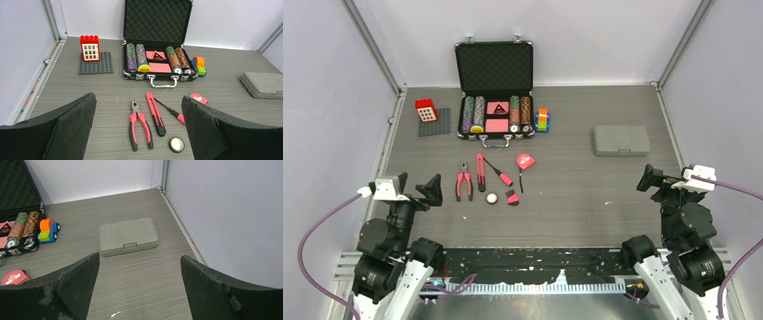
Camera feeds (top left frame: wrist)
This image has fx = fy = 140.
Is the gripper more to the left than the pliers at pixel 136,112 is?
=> nope
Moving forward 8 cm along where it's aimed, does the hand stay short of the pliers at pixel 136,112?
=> yep
